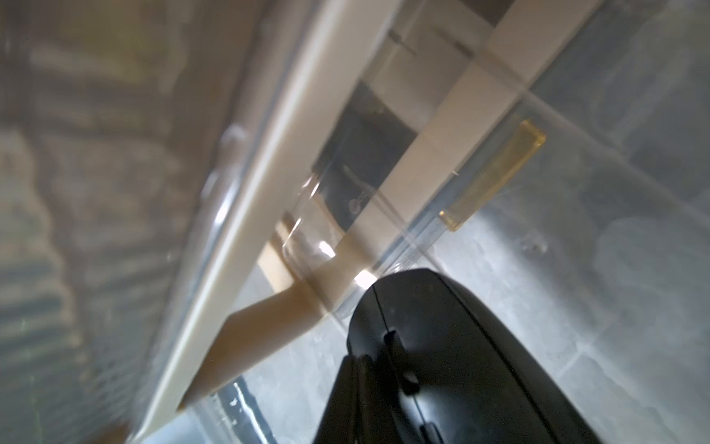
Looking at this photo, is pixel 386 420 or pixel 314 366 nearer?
pixel 386 420

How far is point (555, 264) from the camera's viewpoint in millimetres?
151

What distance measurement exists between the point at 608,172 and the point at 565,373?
0.104 m

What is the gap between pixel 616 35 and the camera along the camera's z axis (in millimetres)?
125

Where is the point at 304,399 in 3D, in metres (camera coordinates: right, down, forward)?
(-0.054, 0.176, 0.295)

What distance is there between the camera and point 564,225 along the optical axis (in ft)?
0.479

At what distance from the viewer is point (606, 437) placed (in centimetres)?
14.8

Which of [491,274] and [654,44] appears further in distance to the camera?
[491,274]

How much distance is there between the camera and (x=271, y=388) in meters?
0.329

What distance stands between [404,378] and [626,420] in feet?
0.475

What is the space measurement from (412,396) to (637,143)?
0.148m

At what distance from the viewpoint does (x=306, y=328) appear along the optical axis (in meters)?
0.132

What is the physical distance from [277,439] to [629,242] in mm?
385

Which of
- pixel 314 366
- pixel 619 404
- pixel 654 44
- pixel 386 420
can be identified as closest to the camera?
pixel 386 420

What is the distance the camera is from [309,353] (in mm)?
281

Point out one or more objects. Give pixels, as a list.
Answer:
- black mouse (453, 352)

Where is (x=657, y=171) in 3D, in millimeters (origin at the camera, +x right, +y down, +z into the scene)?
(138, -21, 123)

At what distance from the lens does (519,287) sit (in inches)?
6.40
